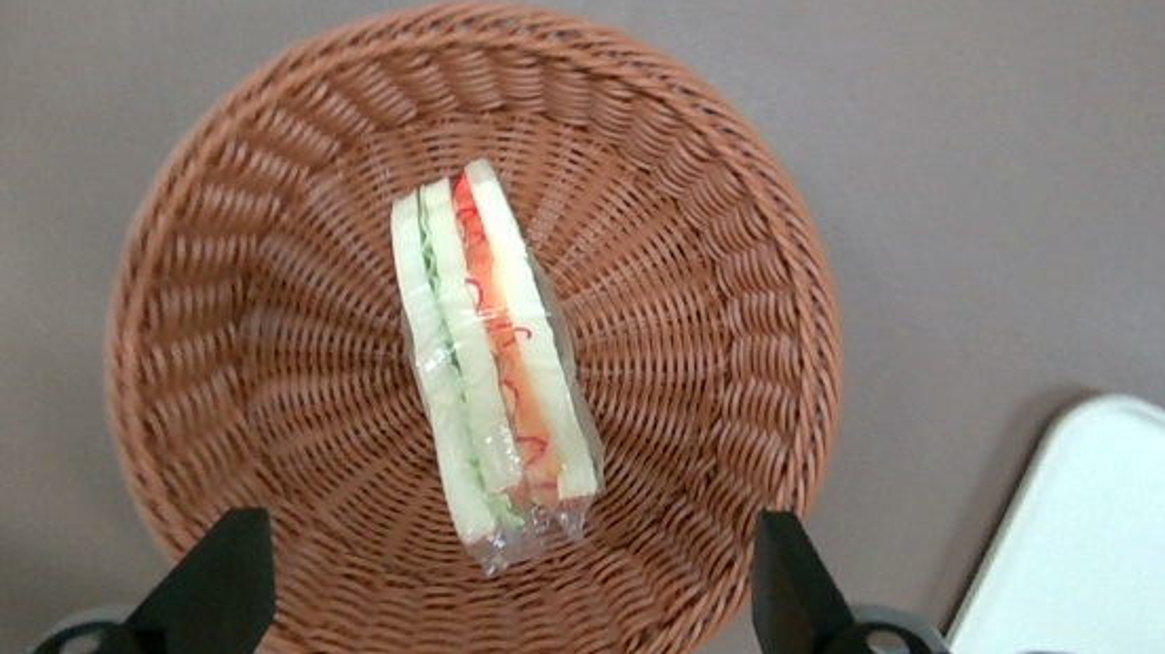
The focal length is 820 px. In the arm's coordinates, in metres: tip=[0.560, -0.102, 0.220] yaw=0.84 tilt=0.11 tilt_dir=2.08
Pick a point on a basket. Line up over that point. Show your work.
Basket: pixel (216, 275)
Going straight down, the gripper lands at: (530, 400)
Offset right in the picture ≈ -0.135 m
Offset up in the picture ≈ 0.036 m
Picture right, in the arm's axes = (cos(yaw), sin(yaw)) = (cos(0.84), sin(0.84)) = (0.667, 0.745)
Picture up, in the arm's axes = (-sin(yaw), cos(yaw)) = (-0.745, 0.667)
Move = offset right * picture right + offset up * picture up = -0.135 * (0.667, 0.745) + 0.036 * (-0.745, 0.667) = (-0.117, -0.077) m
New position = tip + move = (0.560, -0.102) + (-0.117, -0.077) = (0.443, -0.179) m
Distance to move = sqrt((-0.117)^2 + (-0.077)^2) = 0.140 m
Lined up to begin with (within 0.02 m)? 0.140 >= 0.02, so no
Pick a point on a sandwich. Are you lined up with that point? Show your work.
Sandwich: pixel (492, 378)
Going straight down, the gripper lands at: (530, 400)
Offset right in the picture ≈ -0.012 m
Offset up in the picture ≈ 0.006 m
Picture right, in the arm's axes = (cos(yaw), sin(yaw)) = (cos(0.84), sin(0.84)) = (0.667, 0.745)
Picture up, in the arm's axes = (-sin(yaw), cos(yaw)) = (-0.745, 0.667)
Move = offset right * picture right + offset up * picture up = -0.012 * (0.667, 0.745) + 0.006 * (-0.745, 0.667) = (-0.012, -0.005) m
New position = tip + move = (0.560, -0.102) + (-0.012, -0.005) = (0.548, -0.107) m
Distance to move = sqrt((-0.012)^2 + (-0.005)^2) = 0.013 m
Lined up (within 0.02 m)? 0.013 < 0.02, so yes
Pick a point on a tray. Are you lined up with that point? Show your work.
Tray: pixel (1142, 568)
Going straight down, the gripper lands at: (530, 400)
Offset right in the picture ≈ 0.297 m
Offset up in the picture ≈ -0.118 m
Picture right, in the arm's axes = (cos(yaw), sin(yaw)) = (cos(0.84), sin(0.84)) = (0.667, 0.745)
Picture up, in the arm's axes = (-sin(yaw), cos(yaw)) = (-0.745, 0.667)
Move = offset right * picture right + offset up * picture up = 0.297 * (0.667, 0.745) + (-0.118) * (-0.745, 0.667) = (0.286, 0.143) m
New position = tip + move = (0.560, -0.102) + (0.286, 0.143) = (0.846, 0.041) m
Distance to move = sqrt(0.286^2 + 0.143^2) = 0.320 m
Lined up (within 0.02 m)? 0.320 >= 0.02, so no
